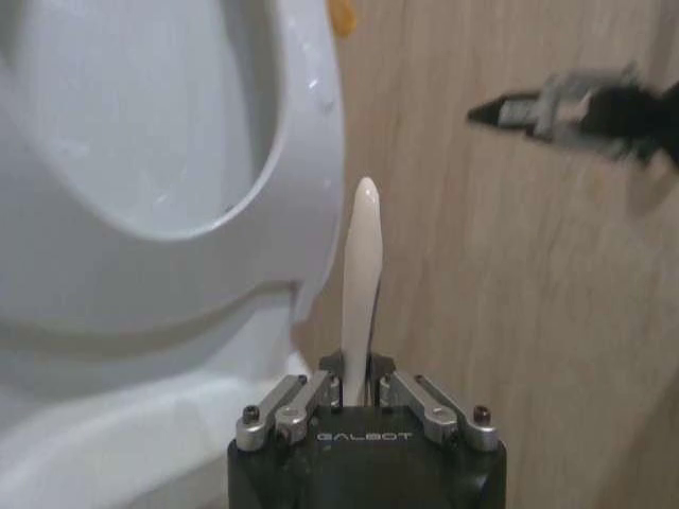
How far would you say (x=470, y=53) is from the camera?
0.62m

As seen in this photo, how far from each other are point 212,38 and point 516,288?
20.10 inches

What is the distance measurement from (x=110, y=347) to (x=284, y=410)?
21.4 centimetres

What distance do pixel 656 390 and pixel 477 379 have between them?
232 millimetres

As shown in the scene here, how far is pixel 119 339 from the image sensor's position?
10.72 inches

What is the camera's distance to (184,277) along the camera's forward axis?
0.28m

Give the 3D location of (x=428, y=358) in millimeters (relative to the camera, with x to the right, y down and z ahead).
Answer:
(163, 143, 652)

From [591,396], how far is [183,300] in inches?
21.56

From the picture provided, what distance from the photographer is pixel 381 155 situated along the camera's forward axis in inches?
29.03

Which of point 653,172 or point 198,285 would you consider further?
point 653,172

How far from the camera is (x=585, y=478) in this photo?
0.49 metres

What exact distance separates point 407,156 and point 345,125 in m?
0.18

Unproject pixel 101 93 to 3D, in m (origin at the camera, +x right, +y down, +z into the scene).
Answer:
(-0.197, -0.101, 0.279)

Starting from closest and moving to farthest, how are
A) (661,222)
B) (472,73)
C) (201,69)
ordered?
(201,69) < (661,222) < (472,73)

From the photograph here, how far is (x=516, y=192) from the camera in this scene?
0.56 m

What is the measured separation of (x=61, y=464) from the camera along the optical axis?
0.775 feet

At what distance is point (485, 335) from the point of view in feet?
1.93

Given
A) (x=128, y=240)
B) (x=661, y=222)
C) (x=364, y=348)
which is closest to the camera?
(x=364, y=348)

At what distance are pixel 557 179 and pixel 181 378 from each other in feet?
1.82

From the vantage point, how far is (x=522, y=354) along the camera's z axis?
550 mm

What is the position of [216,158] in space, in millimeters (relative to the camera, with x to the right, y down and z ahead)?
(-127, -76, 349)

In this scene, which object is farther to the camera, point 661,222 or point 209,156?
point 661,222

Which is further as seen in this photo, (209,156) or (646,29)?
(646,29)
